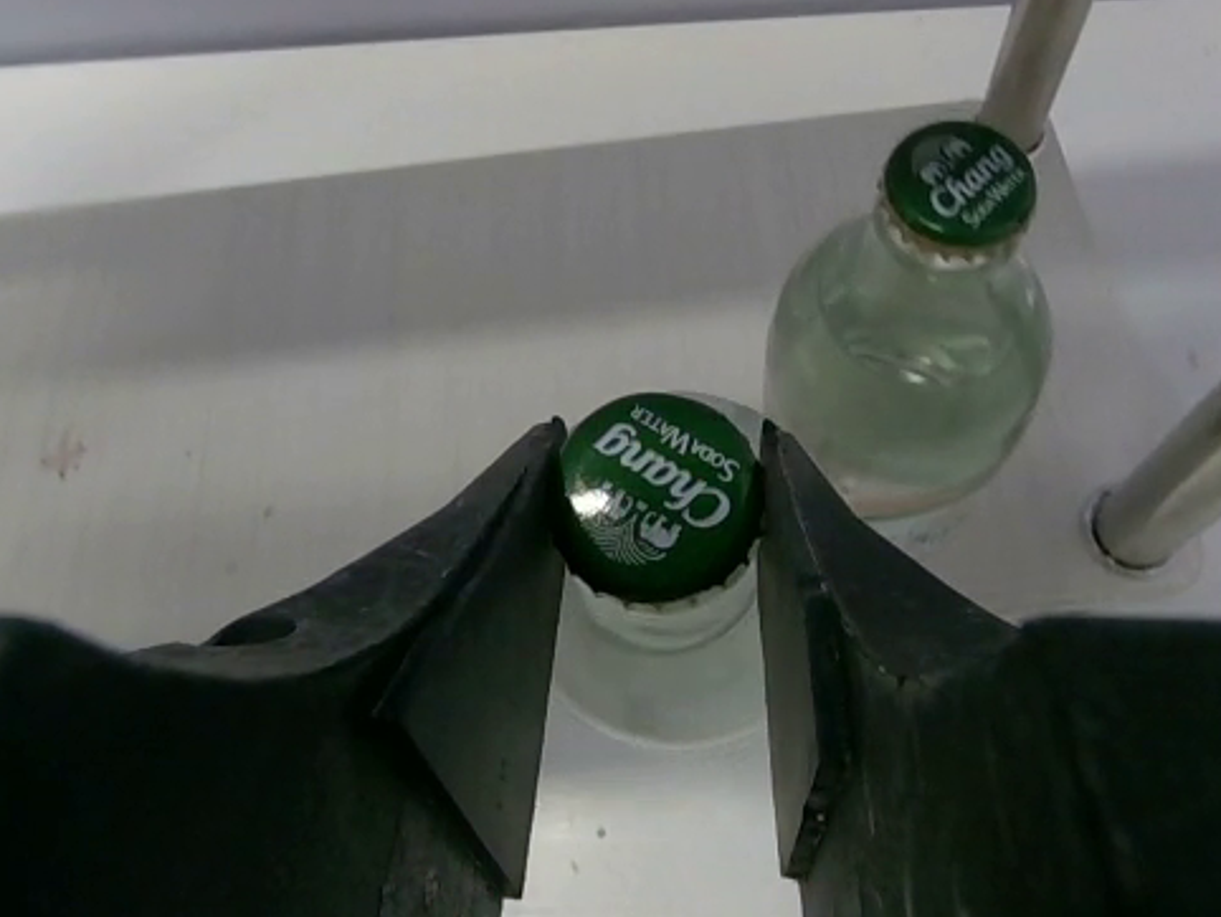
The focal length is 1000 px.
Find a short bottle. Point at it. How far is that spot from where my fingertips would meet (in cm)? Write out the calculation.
Where the fingertips would meet: pixel (661, 453), depth ≈ 14.9 cm
Short bottle: pixel (910, 340), depth ≈ 19.6 cm
Forward = object depth − fingertip depth = 19.6 − 14.9 = 4.7 cm
Right of the fingertips ≈ 4.7 cm
Down from the fingertips ≈ -1.6 cm
Straight-line distance = √(forward² + right² + down²) = √(4.7² + 4.7² + (-1.6)²) = 6.8 cm
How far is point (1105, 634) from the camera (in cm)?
3.4
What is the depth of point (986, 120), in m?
0.374
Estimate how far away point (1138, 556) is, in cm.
29.5
